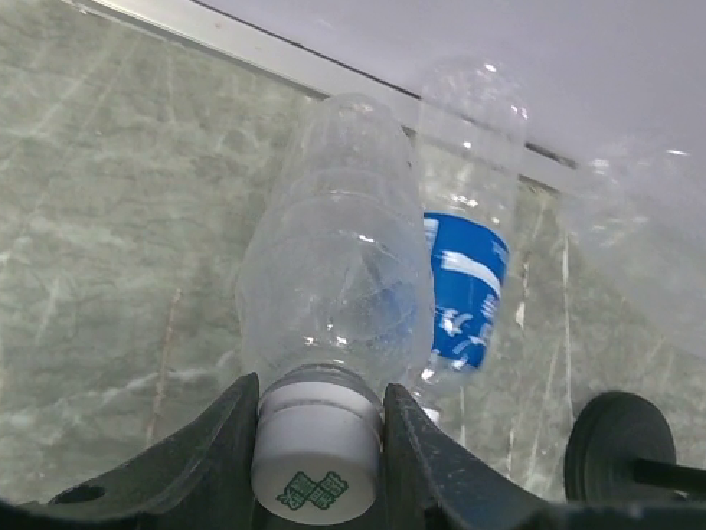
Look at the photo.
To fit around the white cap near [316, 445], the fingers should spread 0.03 m.
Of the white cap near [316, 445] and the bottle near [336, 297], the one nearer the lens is the white cap.
